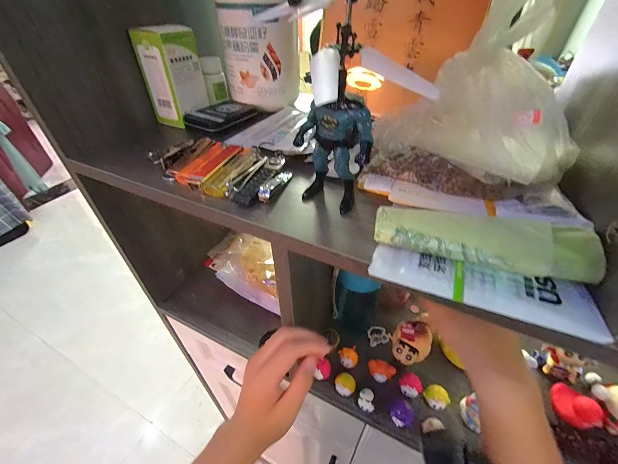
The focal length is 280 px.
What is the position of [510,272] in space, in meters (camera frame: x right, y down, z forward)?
(0.131, 0.026, 0.180)

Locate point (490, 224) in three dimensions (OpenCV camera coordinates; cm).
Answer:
(13.1, -0.5, 20.1)

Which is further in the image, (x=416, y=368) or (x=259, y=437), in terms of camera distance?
(x=416, y=368)

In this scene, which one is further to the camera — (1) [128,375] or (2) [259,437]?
(1) [128,375]

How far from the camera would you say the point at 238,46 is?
36.0 cm

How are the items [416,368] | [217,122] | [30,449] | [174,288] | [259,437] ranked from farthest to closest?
[30,449] > [174,288] > [416,368] > [217,122] > [259,437]

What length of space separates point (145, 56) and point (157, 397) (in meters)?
1.565

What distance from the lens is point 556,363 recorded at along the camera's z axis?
39.5 centimetres

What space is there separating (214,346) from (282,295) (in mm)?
365

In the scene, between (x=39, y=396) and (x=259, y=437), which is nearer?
(x=259, y=437)

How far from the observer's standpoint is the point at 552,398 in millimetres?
373

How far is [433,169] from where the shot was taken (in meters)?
0.247

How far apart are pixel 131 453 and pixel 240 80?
5.224 feet

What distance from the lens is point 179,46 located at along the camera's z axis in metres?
0.335

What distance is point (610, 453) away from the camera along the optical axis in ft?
1.064

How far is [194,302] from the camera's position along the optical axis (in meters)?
0.550

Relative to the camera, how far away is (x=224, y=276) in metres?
0.529

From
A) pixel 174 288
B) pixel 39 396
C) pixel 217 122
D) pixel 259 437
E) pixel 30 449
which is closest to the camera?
pixel 259 437

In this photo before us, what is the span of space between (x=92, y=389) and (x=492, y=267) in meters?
2.010

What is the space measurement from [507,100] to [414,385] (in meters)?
0.347

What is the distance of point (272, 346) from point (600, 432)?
420mm

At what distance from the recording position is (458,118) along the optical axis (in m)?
0.239

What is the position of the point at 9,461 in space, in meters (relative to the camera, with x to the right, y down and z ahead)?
(-1.327, 1.017, 1.235)
